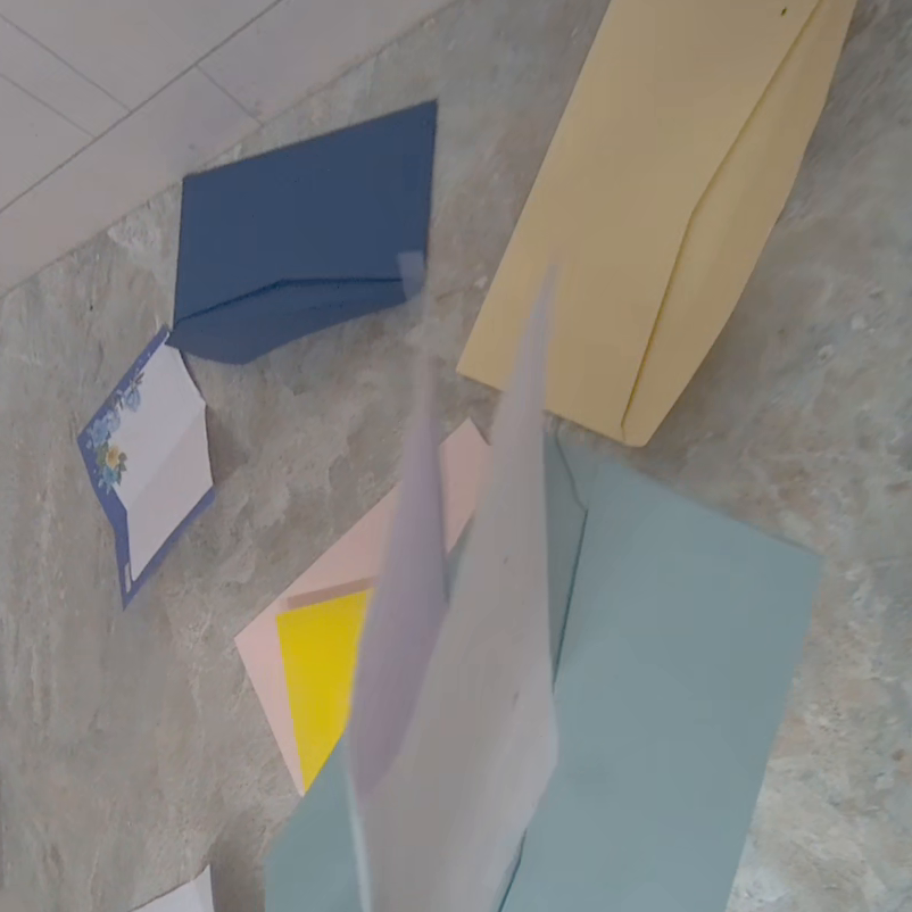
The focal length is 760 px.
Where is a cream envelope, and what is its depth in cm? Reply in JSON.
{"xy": [664, 184], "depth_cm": 39.9}
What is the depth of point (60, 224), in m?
0.64
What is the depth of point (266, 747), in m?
0.53
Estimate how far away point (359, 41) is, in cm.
49.9
